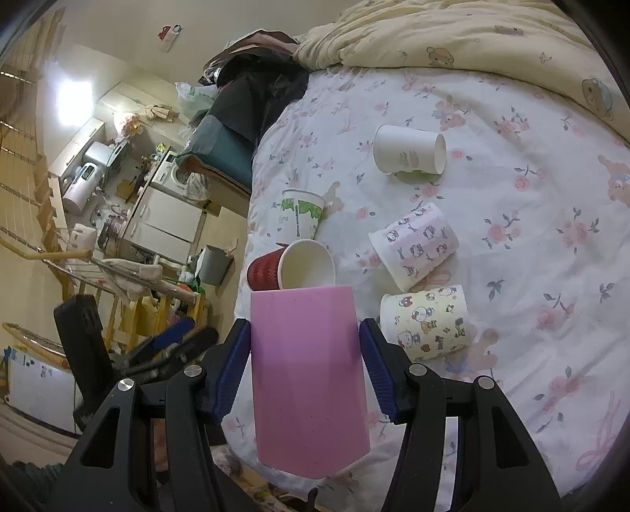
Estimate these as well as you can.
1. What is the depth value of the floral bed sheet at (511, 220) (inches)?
6.9 in.
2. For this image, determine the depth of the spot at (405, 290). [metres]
0.210 m.
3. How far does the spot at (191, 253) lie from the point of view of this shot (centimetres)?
247.4 cm.
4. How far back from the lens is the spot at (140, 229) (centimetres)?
209.2 cm.
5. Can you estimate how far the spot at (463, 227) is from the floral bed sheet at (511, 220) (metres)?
0.057 m.
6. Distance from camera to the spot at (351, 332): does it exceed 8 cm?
Yep.
